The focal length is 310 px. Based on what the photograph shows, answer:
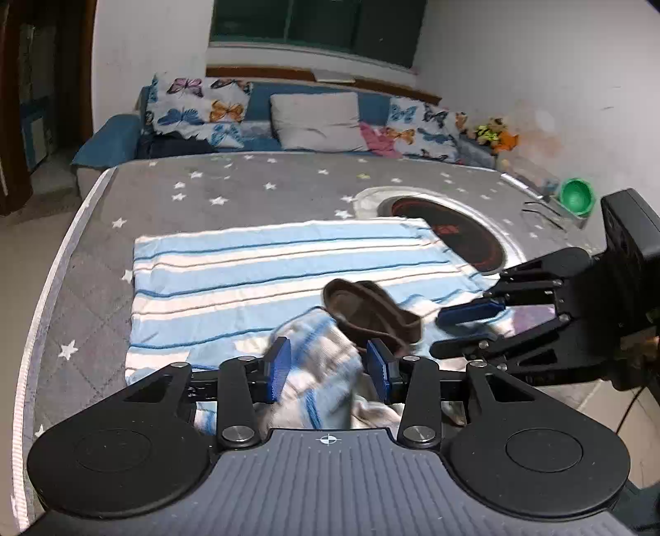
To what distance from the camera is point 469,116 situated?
2247 millimetres

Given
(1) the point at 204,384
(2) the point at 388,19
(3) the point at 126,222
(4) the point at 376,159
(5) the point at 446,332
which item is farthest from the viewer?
(2) the point at 388,19

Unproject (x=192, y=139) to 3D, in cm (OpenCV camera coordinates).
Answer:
(-74.1, -71.2, 145.8)

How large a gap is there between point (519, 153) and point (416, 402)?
2472 mm

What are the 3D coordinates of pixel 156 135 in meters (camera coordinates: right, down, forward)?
(-0.916, -0.723, 1.349)

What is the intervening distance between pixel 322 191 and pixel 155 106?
1535 mm

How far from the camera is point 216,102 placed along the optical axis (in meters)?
1.53

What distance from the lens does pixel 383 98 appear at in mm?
2026

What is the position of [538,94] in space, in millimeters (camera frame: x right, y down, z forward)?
(1524, -1284, 1576)

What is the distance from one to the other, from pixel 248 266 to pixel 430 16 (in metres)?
3.45

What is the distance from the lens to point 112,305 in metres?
0.25

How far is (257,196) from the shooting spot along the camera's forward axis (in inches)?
18.29

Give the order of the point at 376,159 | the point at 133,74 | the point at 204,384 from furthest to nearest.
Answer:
the point at 133,74, the point at 376,159, the point at 204,384

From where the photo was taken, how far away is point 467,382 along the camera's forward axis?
3.30 inches

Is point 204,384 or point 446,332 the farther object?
point 446,332

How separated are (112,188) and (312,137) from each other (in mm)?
1546

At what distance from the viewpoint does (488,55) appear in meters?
1.85

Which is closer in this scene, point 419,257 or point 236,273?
point 236,273

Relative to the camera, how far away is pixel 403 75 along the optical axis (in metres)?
2.65

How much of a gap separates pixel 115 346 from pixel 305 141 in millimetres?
1785

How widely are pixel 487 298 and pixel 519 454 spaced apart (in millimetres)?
200

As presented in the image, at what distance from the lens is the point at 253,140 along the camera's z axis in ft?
5.82

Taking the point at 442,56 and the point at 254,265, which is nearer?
the point at 254,265
